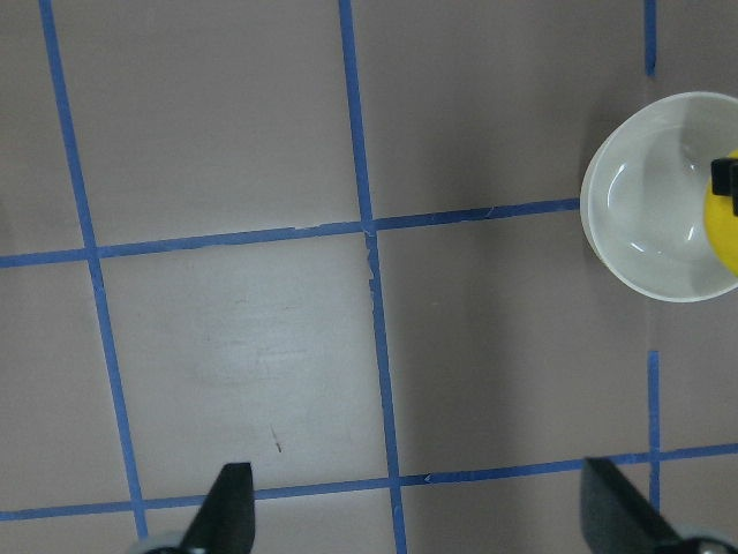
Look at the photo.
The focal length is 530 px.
1. Is the bowl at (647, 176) less than 52 centimeters away from the gripper tips or not?
[A] Yes
[B] No
A
